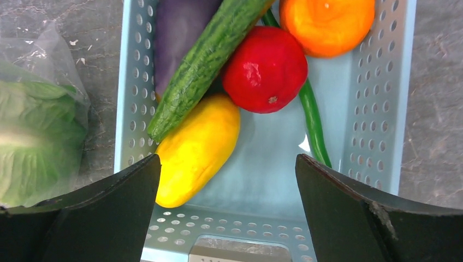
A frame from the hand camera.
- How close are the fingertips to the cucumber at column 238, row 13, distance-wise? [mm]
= 103
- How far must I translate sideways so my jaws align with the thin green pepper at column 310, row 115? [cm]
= 8.1 right
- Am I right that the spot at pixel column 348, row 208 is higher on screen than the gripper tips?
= no
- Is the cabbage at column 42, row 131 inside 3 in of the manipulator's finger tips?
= no
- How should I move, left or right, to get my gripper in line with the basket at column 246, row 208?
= right
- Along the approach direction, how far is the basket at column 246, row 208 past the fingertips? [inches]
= 0.6
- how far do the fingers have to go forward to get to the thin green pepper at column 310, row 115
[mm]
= 78
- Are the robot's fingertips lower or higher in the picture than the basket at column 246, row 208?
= higher
